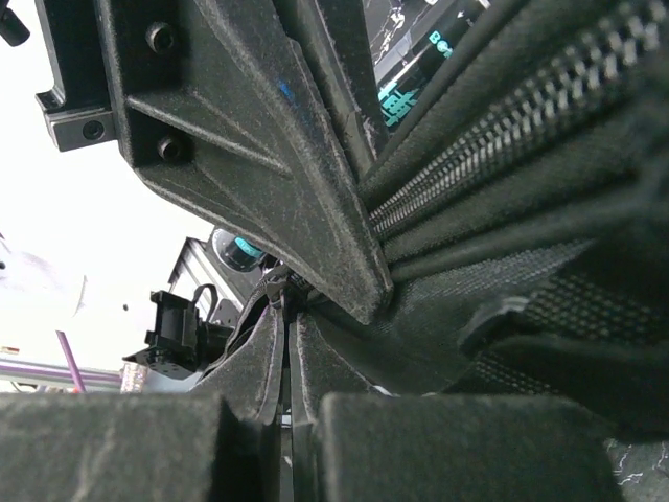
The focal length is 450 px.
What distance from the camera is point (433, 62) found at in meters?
0.389

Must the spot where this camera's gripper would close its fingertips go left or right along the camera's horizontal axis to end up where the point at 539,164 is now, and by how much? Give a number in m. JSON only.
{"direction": "right", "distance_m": 0.041}

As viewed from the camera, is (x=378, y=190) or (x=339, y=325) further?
(x=339, y=325)

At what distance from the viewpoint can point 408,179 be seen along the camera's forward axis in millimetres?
80

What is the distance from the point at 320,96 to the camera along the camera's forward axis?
0.308 feet

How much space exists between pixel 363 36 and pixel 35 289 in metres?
0.392

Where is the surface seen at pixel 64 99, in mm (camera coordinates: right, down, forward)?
(-73, -41, 116)

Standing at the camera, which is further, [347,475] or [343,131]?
[343,131]

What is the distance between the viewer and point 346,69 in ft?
0.322

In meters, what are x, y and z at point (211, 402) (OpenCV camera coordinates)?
(-0.010, 0.012, 0.034)

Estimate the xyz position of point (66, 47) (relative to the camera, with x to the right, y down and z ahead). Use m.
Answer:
(-0.069, -0.053, 0.110)

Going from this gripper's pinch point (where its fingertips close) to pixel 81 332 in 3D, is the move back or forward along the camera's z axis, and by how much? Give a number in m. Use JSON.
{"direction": "forward", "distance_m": 0.272}

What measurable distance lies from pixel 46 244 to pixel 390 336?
0.754m

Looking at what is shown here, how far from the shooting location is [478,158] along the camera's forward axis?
0.065 m

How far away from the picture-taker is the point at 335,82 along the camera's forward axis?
0.095m

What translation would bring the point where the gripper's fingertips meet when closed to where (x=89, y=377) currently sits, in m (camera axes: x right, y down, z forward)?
(-0.423, 0.204, 0.617)

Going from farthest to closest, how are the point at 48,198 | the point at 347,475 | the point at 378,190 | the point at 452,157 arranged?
the point at 48,198 > the point at 378,190 > the point at 452,157 > the point at 347,475

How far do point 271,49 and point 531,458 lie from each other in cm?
8.2

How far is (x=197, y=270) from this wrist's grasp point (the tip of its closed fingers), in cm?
65.8

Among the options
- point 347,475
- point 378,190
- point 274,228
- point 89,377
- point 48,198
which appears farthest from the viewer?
point 89,377

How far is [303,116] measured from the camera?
0.297 feet

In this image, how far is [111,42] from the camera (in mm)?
102

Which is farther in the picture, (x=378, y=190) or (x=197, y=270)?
(x=197, y=270)

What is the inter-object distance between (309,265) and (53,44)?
0.085m

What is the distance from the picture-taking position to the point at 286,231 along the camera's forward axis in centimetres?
11.0

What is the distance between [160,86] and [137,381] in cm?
79.5

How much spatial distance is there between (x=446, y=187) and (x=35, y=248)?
78.6 cm
